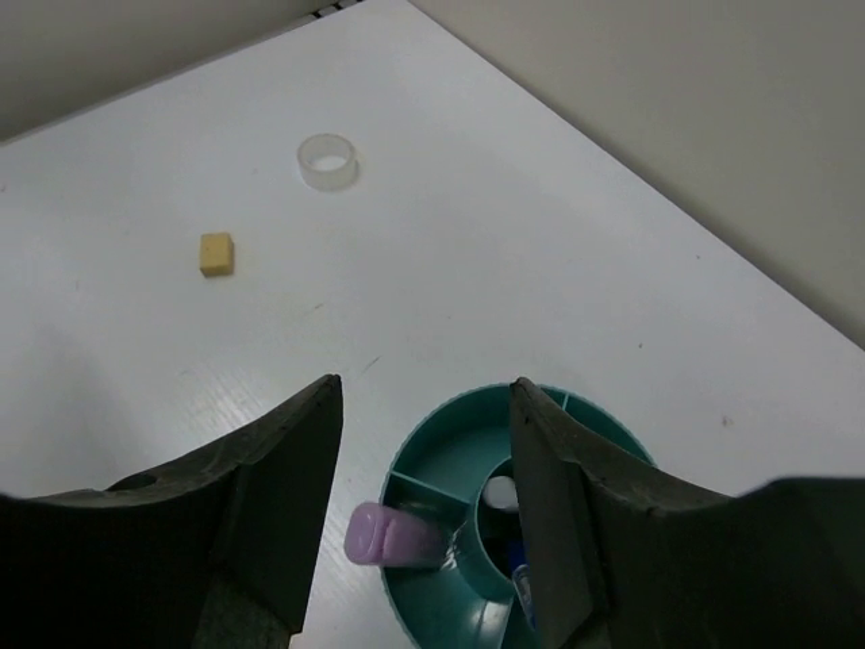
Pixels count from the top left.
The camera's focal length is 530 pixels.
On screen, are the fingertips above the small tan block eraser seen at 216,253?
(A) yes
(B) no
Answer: B
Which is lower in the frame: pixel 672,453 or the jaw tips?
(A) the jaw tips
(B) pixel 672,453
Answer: B
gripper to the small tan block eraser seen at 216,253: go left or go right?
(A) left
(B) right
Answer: A
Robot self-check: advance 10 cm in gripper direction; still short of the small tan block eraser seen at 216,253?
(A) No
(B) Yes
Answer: B
